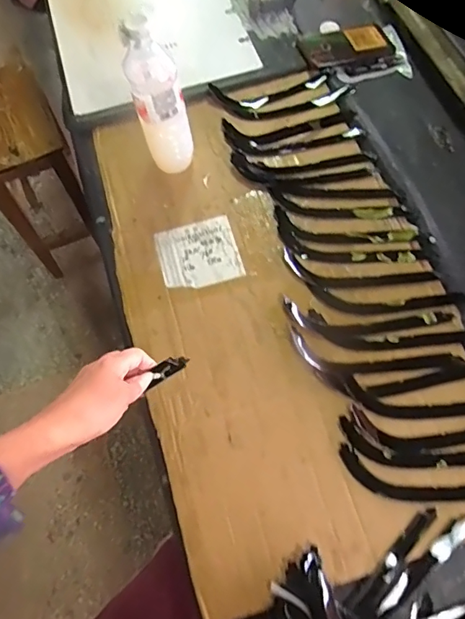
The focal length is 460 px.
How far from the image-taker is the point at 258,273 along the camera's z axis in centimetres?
64.3

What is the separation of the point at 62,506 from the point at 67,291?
0.691 meters

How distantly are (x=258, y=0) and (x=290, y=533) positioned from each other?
88.6cm

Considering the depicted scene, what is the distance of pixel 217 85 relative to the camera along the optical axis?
77.3cm

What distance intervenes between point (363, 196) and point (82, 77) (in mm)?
520

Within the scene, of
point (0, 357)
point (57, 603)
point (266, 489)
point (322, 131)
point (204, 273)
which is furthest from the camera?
point (0, 357)

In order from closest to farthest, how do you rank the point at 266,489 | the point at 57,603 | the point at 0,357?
the point at 266,489
the point at 57,603
the point at 0,357

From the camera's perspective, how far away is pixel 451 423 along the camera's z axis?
0.553 m

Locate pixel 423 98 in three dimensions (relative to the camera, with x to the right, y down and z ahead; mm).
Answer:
(319, -354, 774)

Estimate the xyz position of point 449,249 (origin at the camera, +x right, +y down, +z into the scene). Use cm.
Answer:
(30.0, -8.4, 64.2)

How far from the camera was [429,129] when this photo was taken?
0.746 m

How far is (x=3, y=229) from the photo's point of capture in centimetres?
174.0

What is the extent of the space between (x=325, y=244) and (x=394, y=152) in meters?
0.207

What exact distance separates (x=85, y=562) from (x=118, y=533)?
110 mm

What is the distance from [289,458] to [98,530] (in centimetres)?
96.6

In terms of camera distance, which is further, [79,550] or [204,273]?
[79,550]

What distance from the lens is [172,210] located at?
0.693 meters

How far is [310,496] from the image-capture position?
524mm

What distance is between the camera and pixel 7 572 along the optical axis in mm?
1248

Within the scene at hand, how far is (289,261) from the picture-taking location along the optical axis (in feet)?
2.122

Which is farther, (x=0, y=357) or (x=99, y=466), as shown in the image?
(x=0, y=357)

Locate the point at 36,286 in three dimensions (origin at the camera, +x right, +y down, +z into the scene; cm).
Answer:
(-67.3, -8.0, 159.2)
